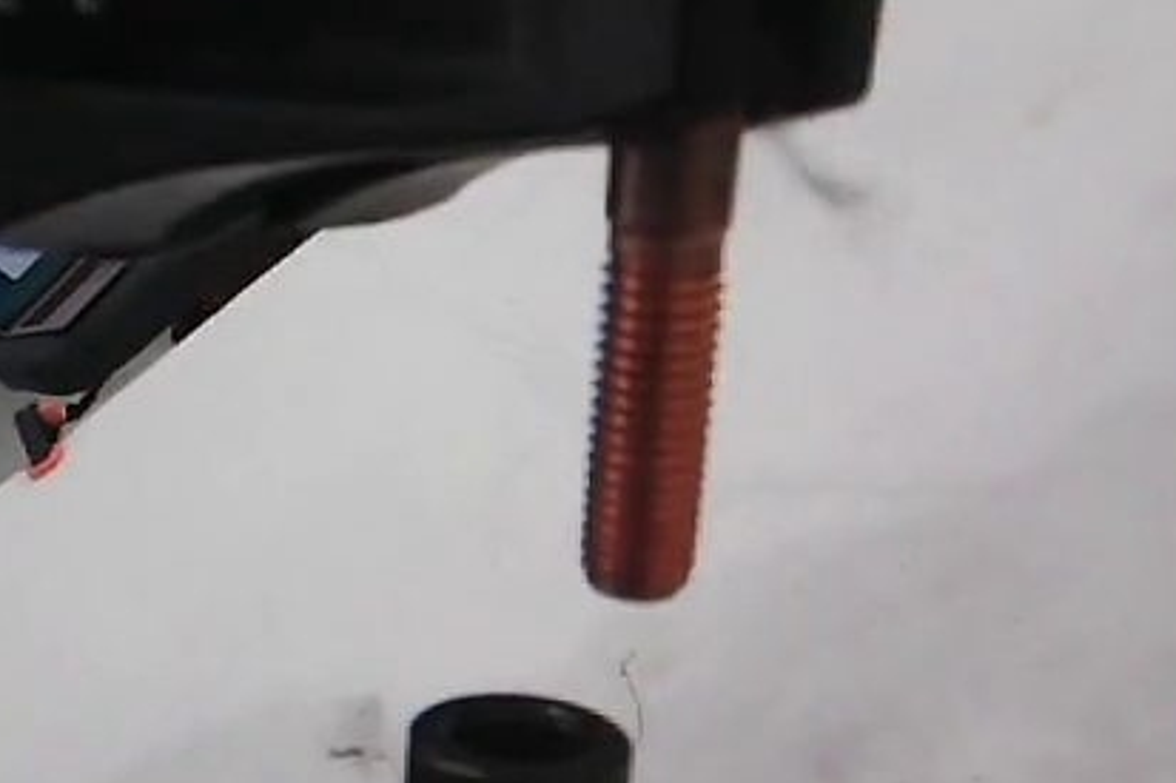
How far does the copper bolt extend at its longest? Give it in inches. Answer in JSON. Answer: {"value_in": 1.4}
